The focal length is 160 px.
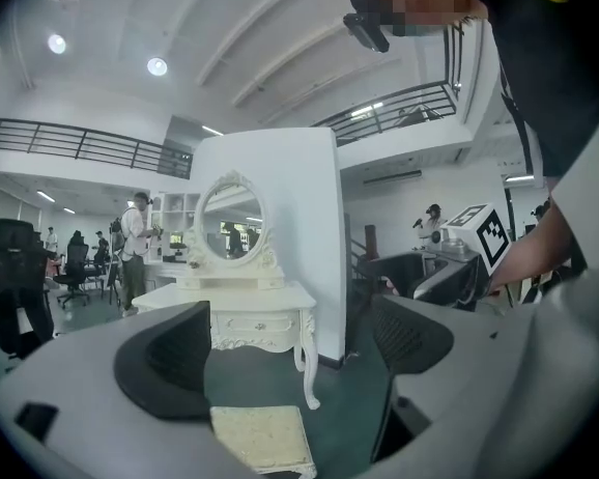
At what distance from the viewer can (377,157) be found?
2.23m

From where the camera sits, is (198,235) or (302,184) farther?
(302,184)

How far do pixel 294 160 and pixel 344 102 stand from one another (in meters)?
4.08

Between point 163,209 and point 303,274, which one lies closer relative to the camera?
point 303,274

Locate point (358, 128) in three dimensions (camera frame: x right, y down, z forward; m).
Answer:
(1.215, -2.227, 2.615)

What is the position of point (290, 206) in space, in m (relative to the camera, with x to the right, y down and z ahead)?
(-0.080, -0.301, 1.412)

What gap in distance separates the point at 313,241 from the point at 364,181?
2744 millimetres

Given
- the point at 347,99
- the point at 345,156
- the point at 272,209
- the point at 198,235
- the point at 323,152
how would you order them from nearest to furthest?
the point at 198,235, the point at 323,152, the point at 272,209, the point at 345,156, the point at 347,99

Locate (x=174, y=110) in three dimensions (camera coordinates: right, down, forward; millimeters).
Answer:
(-3481, -3551, 2741)

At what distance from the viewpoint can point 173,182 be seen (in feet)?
10.02

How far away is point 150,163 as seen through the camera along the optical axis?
2.60m

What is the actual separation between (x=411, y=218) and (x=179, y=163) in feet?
18.83

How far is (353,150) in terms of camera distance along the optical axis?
245.4 centimetres

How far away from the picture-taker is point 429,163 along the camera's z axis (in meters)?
2.30

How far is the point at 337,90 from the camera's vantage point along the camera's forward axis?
3494 mm

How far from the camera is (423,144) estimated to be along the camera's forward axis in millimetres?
1787

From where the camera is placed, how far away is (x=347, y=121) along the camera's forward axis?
9.110ft

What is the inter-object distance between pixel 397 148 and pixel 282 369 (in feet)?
10.45

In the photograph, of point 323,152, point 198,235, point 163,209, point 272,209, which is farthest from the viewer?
point 163,209

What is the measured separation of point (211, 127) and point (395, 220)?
5713 millimetres

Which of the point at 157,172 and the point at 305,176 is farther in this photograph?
the point at 157,172

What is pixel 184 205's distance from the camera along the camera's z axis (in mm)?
2153

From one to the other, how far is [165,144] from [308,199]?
4.51m
